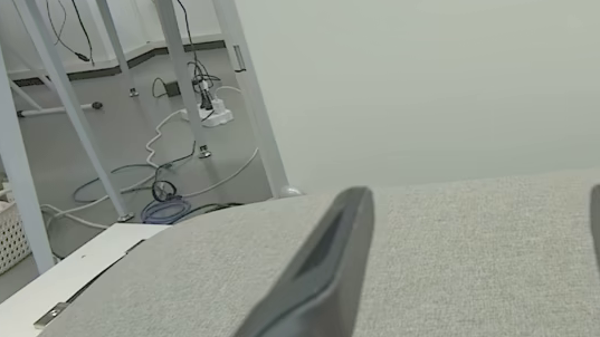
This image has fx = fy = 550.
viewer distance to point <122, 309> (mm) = 454
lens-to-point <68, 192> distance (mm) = 1849
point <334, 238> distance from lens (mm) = 93
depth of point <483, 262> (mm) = 351
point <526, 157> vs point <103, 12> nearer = point <526, 157>
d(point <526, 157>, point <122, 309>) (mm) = 510
